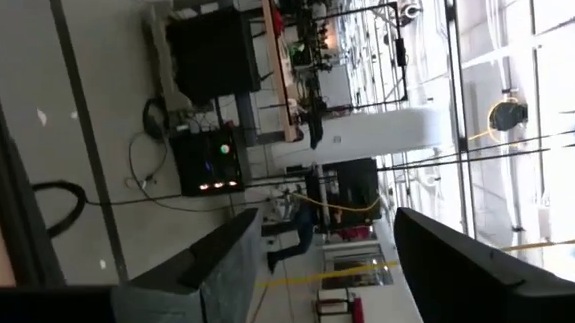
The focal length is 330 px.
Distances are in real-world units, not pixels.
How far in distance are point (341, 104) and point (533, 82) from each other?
1906mm

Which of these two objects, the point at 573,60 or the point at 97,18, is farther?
the point at 573,60

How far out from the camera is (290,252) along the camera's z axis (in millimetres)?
4382

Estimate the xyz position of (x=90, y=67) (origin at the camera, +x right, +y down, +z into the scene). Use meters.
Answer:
(-1.018, -0.485, 1.681)

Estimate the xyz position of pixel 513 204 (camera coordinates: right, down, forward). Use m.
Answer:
(2.321, 0.442, 3.231)

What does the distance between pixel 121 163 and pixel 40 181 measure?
512mm

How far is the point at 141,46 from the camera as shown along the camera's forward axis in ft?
7.144

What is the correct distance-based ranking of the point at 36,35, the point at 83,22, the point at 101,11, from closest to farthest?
1. the point at 36,35
2. the point at 83,22
3. the point at 101,11

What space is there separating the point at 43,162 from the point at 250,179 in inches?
54.18

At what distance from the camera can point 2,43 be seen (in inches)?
49.06

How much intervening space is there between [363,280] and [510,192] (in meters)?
3.717

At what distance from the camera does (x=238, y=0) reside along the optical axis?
251.9cm

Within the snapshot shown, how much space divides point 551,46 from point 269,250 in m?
3.728

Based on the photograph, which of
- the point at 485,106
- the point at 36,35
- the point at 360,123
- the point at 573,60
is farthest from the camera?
the point at 360,123

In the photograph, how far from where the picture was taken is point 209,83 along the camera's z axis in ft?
7.457

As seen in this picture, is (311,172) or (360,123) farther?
(360,123)

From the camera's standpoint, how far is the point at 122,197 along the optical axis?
177.6 cm

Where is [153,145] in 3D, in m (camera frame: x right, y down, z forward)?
(-0.883, -0.105, 2.143)

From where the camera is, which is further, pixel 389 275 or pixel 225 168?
pixel 389 275

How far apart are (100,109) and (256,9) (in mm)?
1489

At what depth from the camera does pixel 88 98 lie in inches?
64.55

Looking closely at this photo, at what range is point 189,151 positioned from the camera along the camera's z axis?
2.408m

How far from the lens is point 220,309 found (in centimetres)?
6.8
